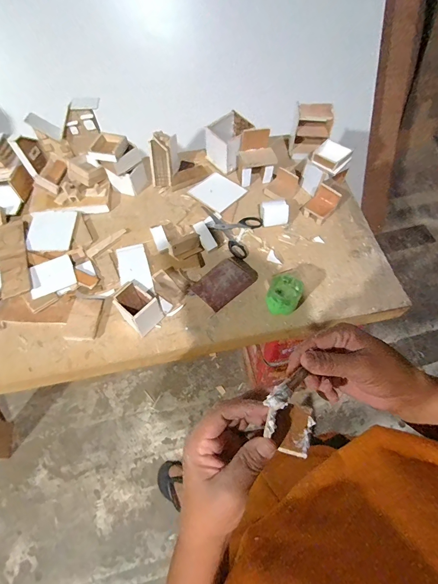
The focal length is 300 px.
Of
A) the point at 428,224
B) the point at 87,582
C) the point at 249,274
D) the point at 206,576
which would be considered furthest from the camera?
the point at 428,224

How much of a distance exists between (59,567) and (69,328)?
1.006 metres

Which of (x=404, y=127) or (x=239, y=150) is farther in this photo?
(x=404, y=127)

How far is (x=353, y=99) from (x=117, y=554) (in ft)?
6.077

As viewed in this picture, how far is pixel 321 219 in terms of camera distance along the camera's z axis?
2.124 ft

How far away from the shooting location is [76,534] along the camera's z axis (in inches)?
41.13

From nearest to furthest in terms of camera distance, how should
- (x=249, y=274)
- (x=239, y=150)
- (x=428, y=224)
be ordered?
(x=249, y=274) → (x=239, y=150) → (x=428, y=224)

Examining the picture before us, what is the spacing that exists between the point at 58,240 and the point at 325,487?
62.1cm

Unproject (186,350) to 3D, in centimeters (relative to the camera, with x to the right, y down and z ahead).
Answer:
(-5.7, 10.3, 53.4)

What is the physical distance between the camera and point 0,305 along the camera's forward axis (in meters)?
0.563

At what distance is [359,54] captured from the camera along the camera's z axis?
43.81 inches

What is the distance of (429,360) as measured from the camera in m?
1.371

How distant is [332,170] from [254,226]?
0.638ft

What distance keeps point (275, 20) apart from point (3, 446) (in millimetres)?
1850

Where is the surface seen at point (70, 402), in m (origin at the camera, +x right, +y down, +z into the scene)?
(-0.605, 0.452, 1.239)

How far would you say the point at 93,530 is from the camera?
1.051 m

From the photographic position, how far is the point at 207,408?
4.010 feet

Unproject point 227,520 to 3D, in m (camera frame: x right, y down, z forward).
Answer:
(0.007, 0.185, 0.247)

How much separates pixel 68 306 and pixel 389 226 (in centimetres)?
189.9

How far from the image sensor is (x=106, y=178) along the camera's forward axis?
2.291 feet

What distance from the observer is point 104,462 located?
1143 mm

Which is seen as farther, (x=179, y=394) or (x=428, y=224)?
(x=428, y=224)
